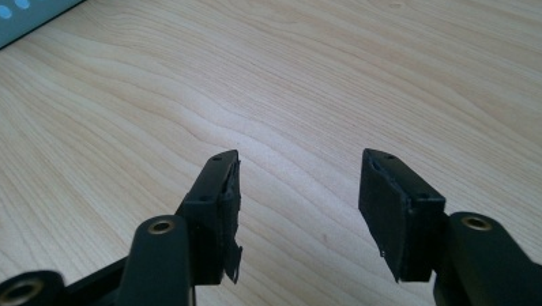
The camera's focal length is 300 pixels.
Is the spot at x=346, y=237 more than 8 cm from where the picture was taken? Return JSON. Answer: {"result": true}
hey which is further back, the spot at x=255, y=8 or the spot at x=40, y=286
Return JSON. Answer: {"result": "spot at x=255, y=8"}
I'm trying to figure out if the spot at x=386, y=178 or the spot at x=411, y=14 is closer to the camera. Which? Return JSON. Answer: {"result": "spot at x=386, y=178"}
